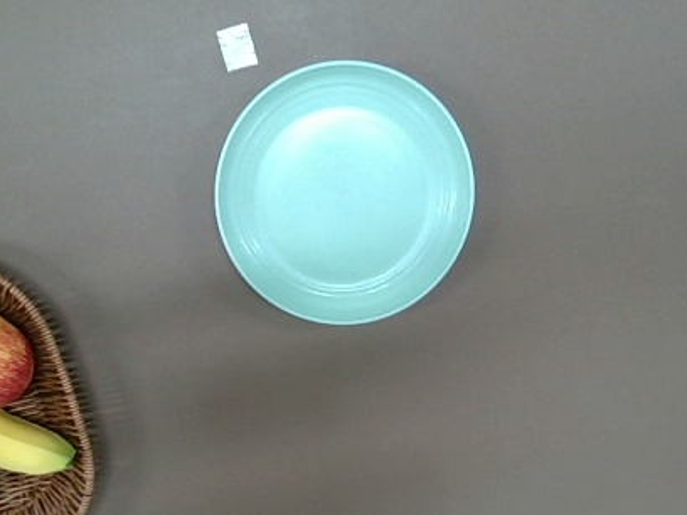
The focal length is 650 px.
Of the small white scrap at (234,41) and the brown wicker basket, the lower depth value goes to the small white scrap.
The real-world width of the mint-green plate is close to 19.7 centimeters.
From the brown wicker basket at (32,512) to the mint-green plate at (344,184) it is 38.3 centimeters.
